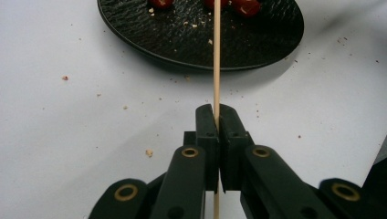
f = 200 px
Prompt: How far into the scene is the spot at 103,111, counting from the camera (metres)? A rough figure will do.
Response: 0.14 metres.

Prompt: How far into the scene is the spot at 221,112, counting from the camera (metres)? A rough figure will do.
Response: 0.09 metres.

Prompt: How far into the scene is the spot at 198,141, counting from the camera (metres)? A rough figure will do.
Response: 0.08 metres.

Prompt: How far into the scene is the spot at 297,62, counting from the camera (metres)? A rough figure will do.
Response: 0.20 metres.

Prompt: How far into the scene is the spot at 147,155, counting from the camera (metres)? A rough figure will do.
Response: 0.13 metres.

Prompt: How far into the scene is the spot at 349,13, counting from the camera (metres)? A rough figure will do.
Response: 0.27 metres.

